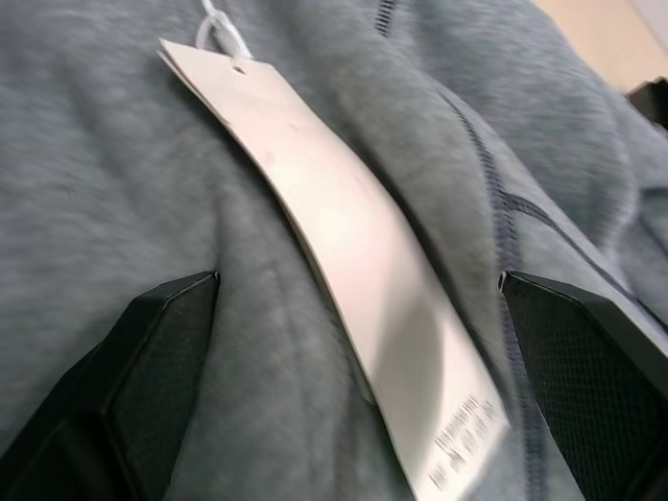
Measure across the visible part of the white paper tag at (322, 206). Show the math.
Real size ≈ 13.3 cm
Endpoints: (237, 58), (478, 476)
Size in the image = √((478 - 237)² + (476 - 58)²) = 482 px
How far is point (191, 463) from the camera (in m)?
0.080
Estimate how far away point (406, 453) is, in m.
0.092
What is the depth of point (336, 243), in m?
0.101
